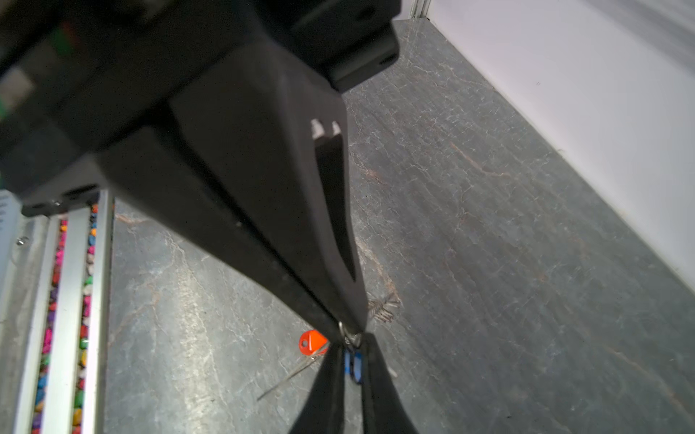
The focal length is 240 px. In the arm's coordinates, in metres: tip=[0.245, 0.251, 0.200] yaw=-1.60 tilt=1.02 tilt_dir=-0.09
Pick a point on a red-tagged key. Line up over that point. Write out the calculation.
Red-tagged key: at (312, 343)
Spot straight below the gripper: (329, 360)
Gap right in the picture ≈ -0.018 m
Gap up in the picture ≈ 0.014 m
Picture right, in the arm's axes = (cos(yaw), sin(yaw)) = (cos(-1.60), sin(-1.60)) = (-0.029, -1.000)
Picture up, in the arm's axes = (-sin(yaw), cos(yaw)) = (1.000, -0.029)
Move = gap right × picture right + gap up × picture up = -0.018 × (-0.029, -1.000) + 0.014 × (1.000, -0.029) = (0.015, 0.018) m
Target = tip + move = (0.245, 0.251) + (0.015, 0.018) = (0.260, 0.269) m
Length of the move = √(0.015² + 0.018²) = 0.023 m
Already lined up (within 0.02 m)? 0.023 ≥ 0.02, so no
